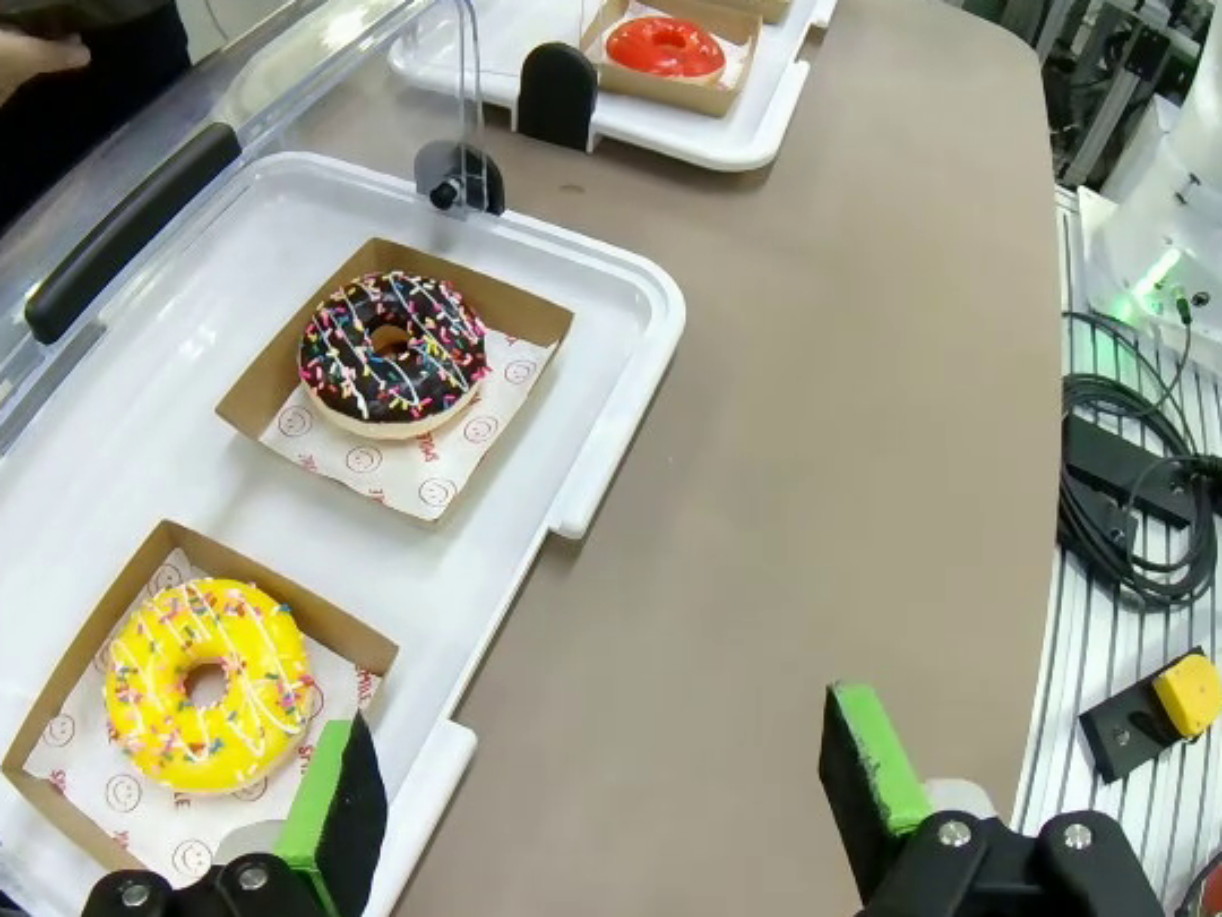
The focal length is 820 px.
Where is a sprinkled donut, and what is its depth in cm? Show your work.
Position in the image: (392, 349)
Edges: (322, 410), (463, 299)
Span in the image = √((463 - 322)² + (410 - 299)²) = 179 px
Physical span ≈ 9.0 cm
Distance = focal length × physical span / span in the image = 820 × 9.0 / 179 = 41.2 cm
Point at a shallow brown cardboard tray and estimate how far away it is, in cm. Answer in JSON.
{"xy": [322, 621], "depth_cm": 33.4}
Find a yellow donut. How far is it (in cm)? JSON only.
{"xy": [216, 746], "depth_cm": 28.8}
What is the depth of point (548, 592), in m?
0.378
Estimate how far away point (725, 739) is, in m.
0.347
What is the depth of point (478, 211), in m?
0.470
